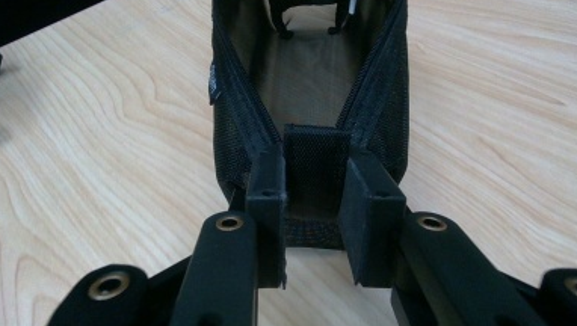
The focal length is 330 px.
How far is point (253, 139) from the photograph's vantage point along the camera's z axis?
102 mm

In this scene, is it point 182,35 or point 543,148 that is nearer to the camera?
point 543,148

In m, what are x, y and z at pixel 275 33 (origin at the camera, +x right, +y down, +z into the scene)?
(-0.010, -0.103, 0.258)

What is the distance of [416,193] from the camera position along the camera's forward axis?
0.175 meters

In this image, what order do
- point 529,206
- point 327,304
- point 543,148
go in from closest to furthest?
point 327,304 < point 529,206 < point 543,148

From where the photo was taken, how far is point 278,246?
3.01 inches

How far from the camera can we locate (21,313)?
0.499 feet

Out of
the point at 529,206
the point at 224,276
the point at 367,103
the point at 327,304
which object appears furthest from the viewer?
the point at 529,206

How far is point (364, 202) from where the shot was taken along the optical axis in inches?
2.99

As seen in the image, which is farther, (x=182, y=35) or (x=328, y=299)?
(x=182, y=35)

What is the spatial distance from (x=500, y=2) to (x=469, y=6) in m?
0.027

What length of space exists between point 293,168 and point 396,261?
3.5 centimetres

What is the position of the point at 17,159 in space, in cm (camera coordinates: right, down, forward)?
(-18.3, -0.3, 21.5)

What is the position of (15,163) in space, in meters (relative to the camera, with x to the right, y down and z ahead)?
(-0.182, 0.001, 0.212)

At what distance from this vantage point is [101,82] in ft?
0.854

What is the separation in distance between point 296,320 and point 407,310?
8.3 cm

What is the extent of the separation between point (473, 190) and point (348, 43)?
138 mm

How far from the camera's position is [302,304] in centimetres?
14.6

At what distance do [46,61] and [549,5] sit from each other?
0.437 m

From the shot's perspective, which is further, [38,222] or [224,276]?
[38,222]

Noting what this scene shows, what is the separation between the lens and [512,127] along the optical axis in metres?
0.197

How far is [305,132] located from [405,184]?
0.109 metres

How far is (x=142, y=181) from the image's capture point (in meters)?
0.195
